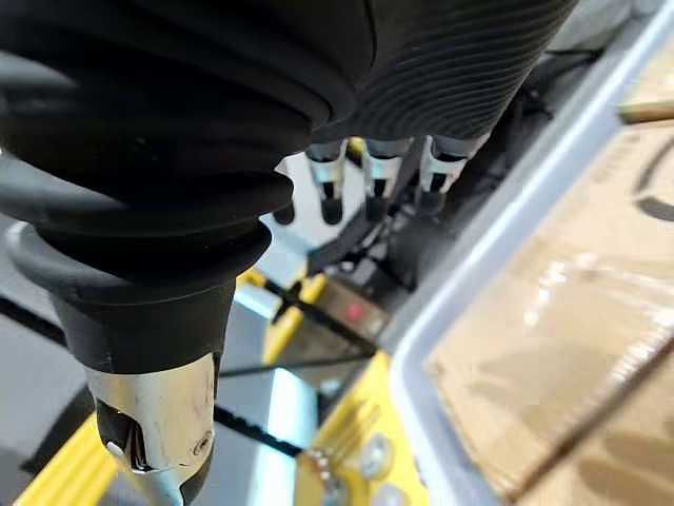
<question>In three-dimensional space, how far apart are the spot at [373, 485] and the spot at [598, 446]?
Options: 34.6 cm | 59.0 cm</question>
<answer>59.0 cm</answer>
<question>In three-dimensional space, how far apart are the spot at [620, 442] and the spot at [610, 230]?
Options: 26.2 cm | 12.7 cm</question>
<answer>12.7 cm</answer>
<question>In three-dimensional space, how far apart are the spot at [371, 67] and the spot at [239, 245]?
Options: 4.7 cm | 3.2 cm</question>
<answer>4.7 cm</answer>
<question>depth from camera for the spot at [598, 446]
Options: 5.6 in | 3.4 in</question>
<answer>5.6 in</answer>
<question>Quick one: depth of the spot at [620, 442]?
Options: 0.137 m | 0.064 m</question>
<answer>0.137 m</answer>
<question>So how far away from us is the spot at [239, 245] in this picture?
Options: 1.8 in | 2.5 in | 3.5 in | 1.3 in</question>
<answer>2.5 in</answer>
